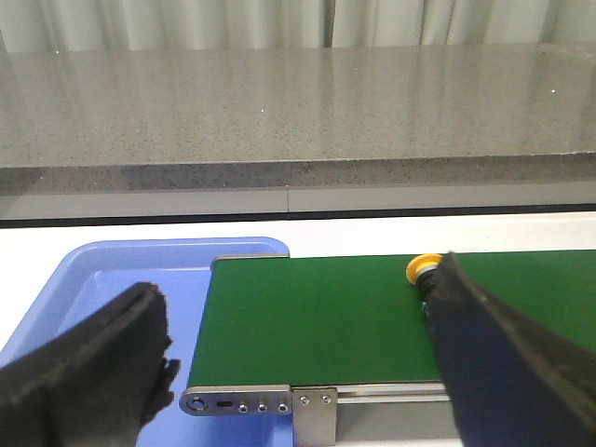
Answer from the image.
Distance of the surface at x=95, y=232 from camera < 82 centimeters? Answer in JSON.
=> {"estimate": true}
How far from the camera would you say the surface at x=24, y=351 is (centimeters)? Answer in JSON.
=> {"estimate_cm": 42.9}
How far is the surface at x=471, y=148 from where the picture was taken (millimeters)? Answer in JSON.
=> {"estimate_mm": 614}
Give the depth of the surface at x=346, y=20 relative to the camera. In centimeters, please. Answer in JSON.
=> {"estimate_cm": 113.4}
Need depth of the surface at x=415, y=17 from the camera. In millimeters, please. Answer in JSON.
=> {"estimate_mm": 1113}
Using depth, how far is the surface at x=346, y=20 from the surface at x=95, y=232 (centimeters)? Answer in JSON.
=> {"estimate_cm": 80.8}
